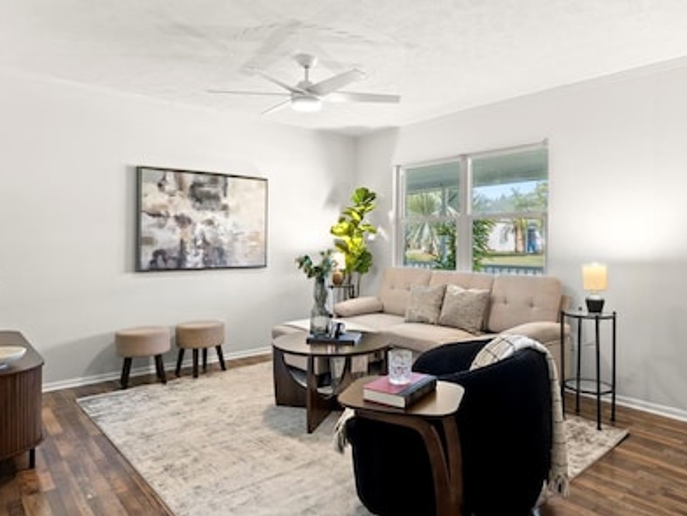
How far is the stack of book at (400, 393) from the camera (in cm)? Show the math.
Edges: (362, 395), (434, 388)
Physical size ≈ 26.7 cm
Size in the image = √((434 - 362)² + (395 - 388)²) = 72 px
Focal length ≈ 510 px
Distance from the camera = focal length × physical size / size in the image = 510 × 26.7 / 72 = 189.1 cm
